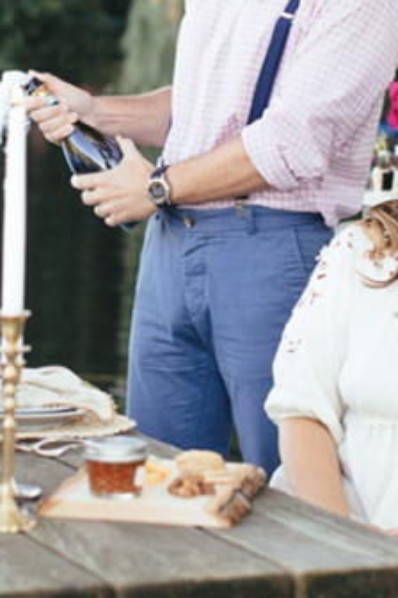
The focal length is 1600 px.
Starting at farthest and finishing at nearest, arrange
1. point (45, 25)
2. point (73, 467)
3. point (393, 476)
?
point (45, 25) → point (393, 476) → point (73, 467)

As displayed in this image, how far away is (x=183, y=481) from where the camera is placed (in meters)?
1.67

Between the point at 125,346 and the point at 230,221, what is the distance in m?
5.78

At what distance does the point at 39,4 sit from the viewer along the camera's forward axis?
28938 millimetres

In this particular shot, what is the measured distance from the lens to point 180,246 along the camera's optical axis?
248cm

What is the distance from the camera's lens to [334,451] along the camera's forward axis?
222cm

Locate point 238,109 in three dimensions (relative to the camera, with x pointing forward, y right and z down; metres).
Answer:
(2.44, 0.06, -0.29)

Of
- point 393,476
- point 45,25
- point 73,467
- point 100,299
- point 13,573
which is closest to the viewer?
point 13,573

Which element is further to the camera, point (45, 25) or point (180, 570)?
point (45, 25)

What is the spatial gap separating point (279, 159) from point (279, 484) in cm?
47

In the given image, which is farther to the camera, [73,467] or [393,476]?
[393,476]

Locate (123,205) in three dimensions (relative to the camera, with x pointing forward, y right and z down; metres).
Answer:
(2.43, -0.11, -0.14)

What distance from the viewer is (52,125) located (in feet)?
7.91

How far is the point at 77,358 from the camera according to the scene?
8046mm

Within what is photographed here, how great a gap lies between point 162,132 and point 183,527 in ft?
4.34

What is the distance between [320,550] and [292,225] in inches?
38.9

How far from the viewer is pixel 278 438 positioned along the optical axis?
8.09ft

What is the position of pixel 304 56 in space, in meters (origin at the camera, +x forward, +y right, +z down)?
(2.37, 0.16, -0.36)

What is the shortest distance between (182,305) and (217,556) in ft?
3.42

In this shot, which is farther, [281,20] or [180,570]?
[281,20]

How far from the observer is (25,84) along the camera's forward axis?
245 centimetres

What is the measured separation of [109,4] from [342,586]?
98.0 ft

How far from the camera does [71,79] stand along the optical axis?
94.2ft
